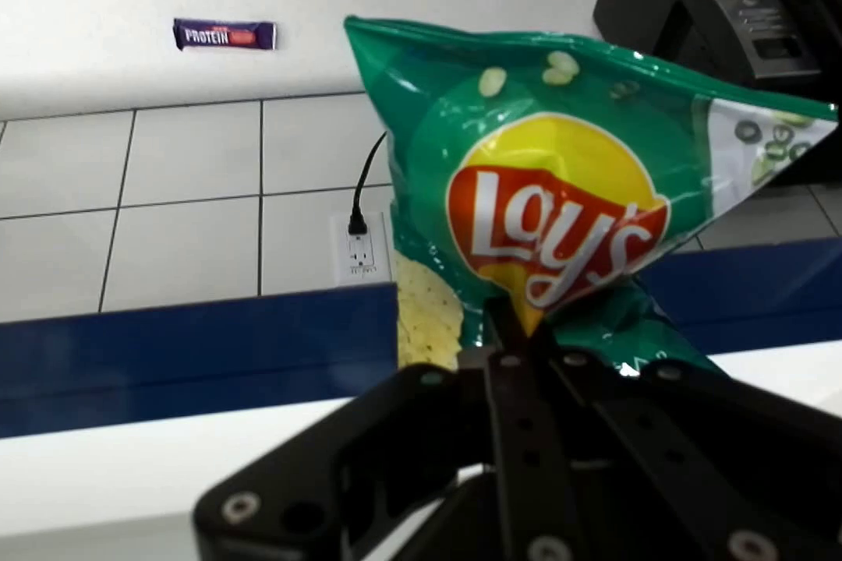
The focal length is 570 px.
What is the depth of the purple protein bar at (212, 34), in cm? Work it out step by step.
True size ≈ 14.4 cm
Opposite edges: (174, 34), (275, 34)
Apparent size = 275 - 174 = 101 px
Distance = focal length * true size / apparent size = 570 * 14.4 / 101 = 81.3 cm
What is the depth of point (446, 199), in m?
0.145
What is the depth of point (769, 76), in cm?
53.5
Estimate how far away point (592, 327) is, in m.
0.152
